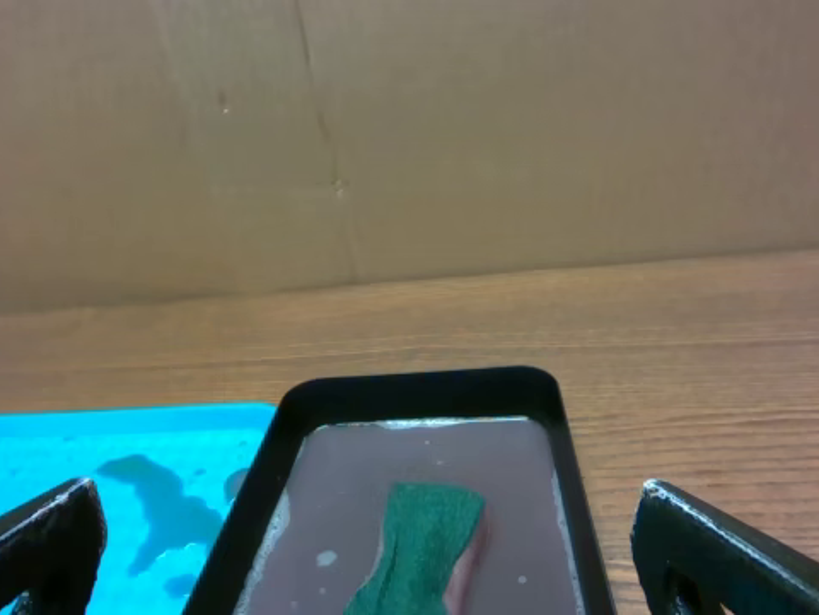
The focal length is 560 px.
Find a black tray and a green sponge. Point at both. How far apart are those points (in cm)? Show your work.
Black tray: at (504, 392), depth: about 38.0 cm
Green sponge: at (432, 511), depth: about 29.1 cm
Gap across the image: about 7.7 cm
Depth gap = 38.0 - 29.1 = 8.9 cm
Distance = sqrt(gap across the image^2 + depth gap^2) = sqrt(7.7^2 + 8.9^2) = 11.8 cm
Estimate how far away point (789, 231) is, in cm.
54.1
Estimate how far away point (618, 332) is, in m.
0.47
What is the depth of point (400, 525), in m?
0.29
